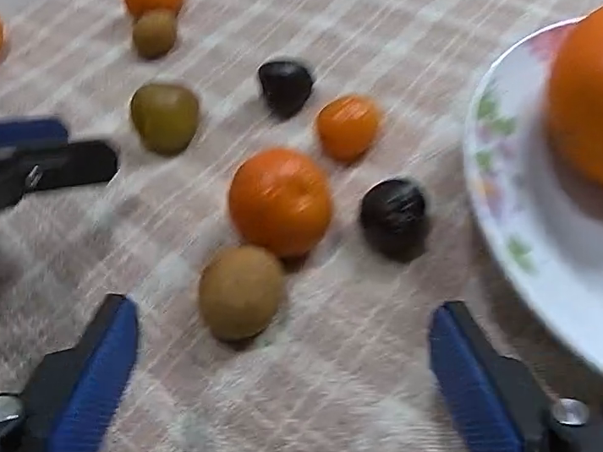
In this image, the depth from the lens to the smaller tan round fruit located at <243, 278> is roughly 15.7 cm.
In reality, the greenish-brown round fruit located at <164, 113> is 3.1 cm wide.
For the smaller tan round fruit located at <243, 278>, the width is 2.7 cm.
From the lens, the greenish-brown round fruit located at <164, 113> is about 22.5 cm away.
